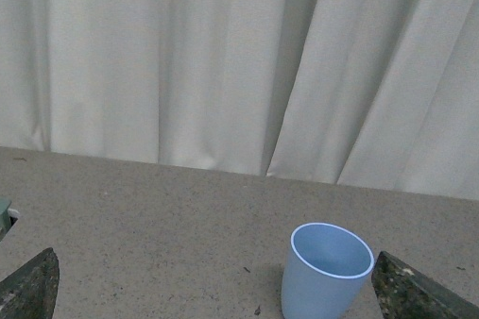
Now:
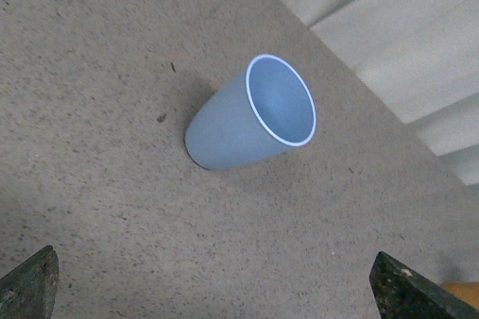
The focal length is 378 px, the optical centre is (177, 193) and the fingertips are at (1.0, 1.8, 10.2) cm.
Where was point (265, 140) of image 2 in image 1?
[337, 283]
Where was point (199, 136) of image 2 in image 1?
[291, 309]
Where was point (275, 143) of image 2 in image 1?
[347, 282]
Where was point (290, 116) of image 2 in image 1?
[350, 256]
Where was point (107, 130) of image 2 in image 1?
out of view
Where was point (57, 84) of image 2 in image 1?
out of view
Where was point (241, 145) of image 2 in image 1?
[325, 299]
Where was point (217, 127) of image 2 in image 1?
[297, 295]
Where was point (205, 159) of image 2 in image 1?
out of view
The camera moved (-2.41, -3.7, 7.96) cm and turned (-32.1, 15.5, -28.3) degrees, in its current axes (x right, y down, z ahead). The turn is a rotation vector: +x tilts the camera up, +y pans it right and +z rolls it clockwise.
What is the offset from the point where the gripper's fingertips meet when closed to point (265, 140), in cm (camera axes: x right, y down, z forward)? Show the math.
Match in image 1: (337, 283)
Lens distortion: small
Without the rotation = (337, 283) rotated by (32.1, -15.5, 28.3) degrees = (221, 111)
Disparity in x = 221 − 265 = -44 px
Pixels from centre = 221 − 177 = 44 px
Depth = (focal length × move right − pixels from centre × move ahead) / disparity = (378 × (-2.41) − 44 × 7.96) / (-44) = (-910.98 − 350.24) / (-44) = -1261.22 / (-44) = 28.7 cm
Right of the camera = (x − centre x) × depth / focal length = (265 − 177) × 28.7 / 378 = 6.7 cm
Down from the camera = (y − centre y) × depth / focal length = (140 − 193) × 28.7 / 378 = -4.0 cm
From the fingertips = (right, down, depth) − fingertips = (6.7, -4.0, 28.7) − (1.0, 1.8, 10.2) = (5.7, -5.8, 18.5) cm
Would closing now pinch that exact spot? no
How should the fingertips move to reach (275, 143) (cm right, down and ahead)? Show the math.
Match in image 1: (347, 282)
Lens distortion: small
Without the rotation = (347, 282) rotated by (32.1, -15.5, 28.3) degrees = (229, 114)
Disparity in x = 229 − 275 = -46 px
Pixels from centre = 229 − 177 = 52 px
Depth = (focal length × move right − pixels from centre × move ahead) / disparity = (378 × (-2.41) − 52 × 7.96) / (-46) = (-910.98 − 413.92) / (-46) = -1324.9 / (-46) = 28.8 cm
Right of the camera = (x − centre x) × depth / focal length = (275 − 177) × 28.8 / 378 = 7.5 cm
Down from the camera = (y − centre y) × depth / focal length = (143 − 193) × 28.8 / 378 = -3.8 cm
From the fingertips = (right, down, depth) − fingertips = (7.5, -3.8, 28.8) − (1.0, 1.8, 10.2) = (6.5, -5.6, 18.6) cm
Would closing now pinch that exact spot? no
